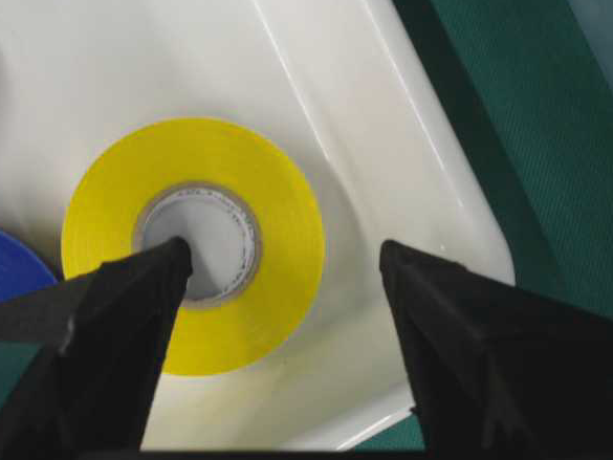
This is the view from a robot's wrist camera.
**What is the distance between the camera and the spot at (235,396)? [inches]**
Somewhere near 8.1 in.

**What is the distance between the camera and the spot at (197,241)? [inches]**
Somewhere near 7.8 in.

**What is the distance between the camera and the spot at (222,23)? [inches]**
Somewhere near 8.7 in.

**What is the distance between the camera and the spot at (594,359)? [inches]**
Somewhere near 3.3 in.

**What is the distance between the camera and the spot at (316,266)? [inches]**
Somewhere near 7.9 in.

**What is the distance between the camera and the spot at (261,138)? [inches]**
Somewhere near 7.9 in.

